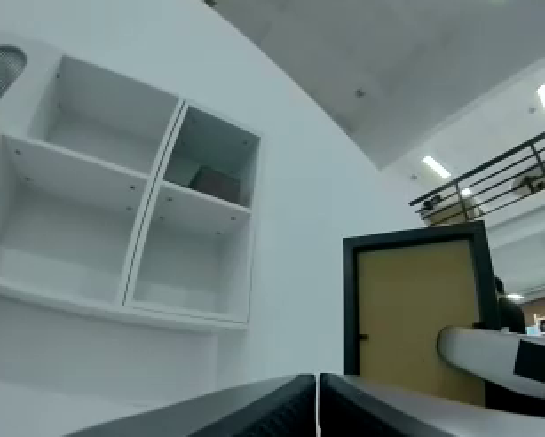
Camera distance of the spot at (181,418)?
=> 0.07 m.
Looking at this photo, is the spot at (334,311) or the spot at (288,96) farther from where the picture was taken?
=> The spot at (288,96).
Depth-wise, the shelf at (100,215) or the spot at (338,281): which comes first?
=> The shelf at (100,215).
